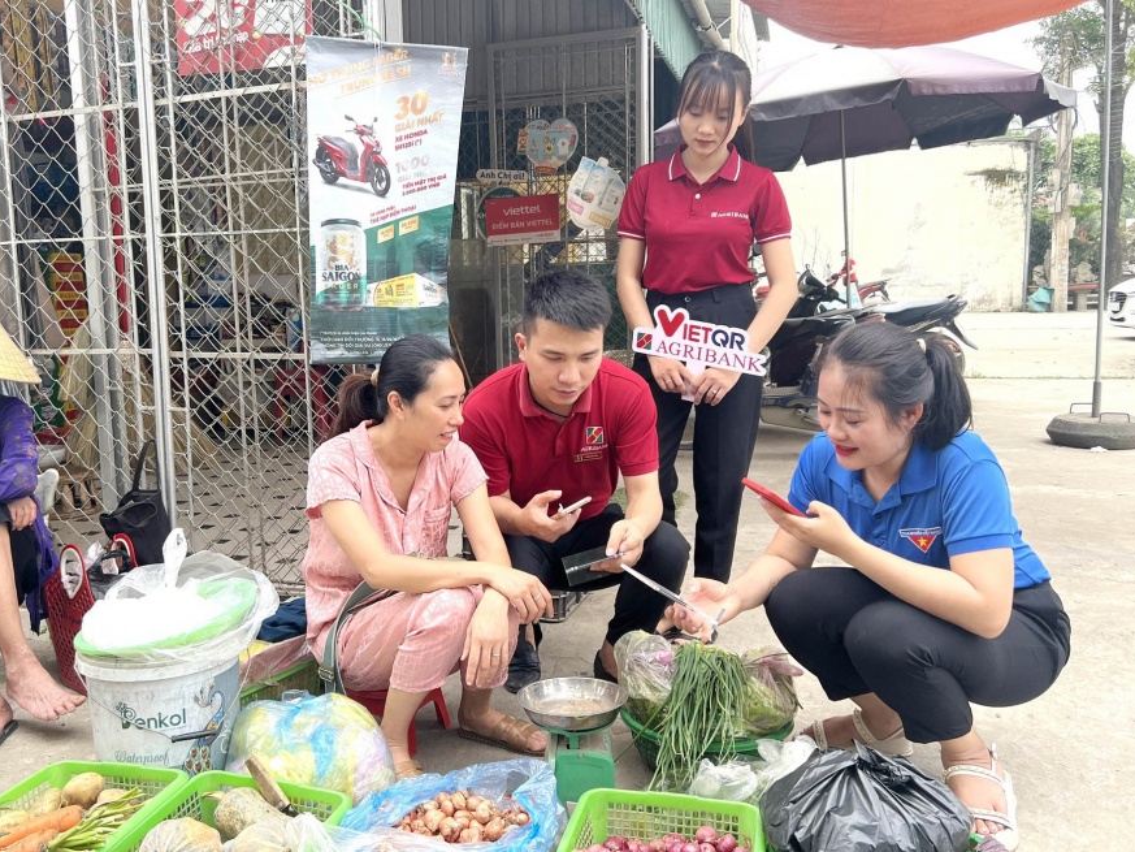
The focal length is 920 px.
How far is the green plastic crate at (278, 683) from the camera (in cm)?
260.2
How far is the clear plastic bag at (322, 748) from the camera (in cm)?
212.3
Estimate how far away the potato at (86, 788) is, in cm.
195.6
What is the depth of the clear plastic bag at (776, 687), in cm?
228.1
